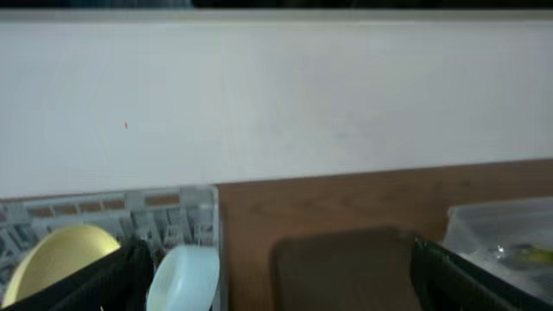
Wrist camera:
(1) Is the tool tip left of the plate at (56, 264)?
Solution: No
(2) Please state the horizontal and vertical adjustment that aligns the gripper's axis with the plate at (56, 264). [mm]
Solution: You'd move 253 millimetres to the left and 179 millimetres down.
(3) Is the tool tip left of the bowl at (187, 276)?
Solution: No
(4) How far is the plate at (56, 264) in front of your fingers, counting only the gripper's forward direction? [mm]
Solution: Estimated 158 millimetres.
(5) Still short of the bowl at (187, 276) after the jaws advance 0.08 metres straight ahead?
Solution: Yes
